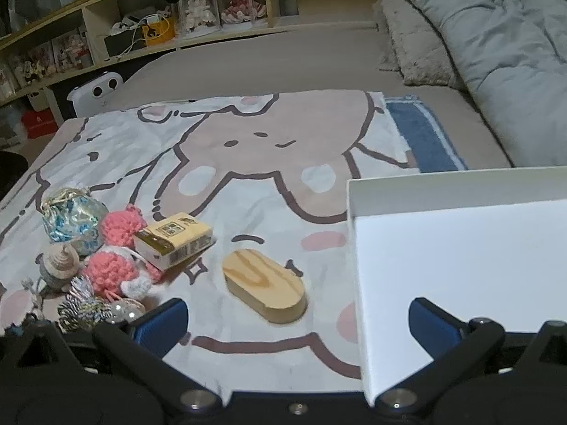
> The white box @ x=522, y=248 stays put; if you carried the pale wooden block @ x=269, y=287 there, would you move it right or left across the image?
right
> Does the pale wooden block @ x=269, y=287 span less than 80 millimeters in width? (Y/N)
Y
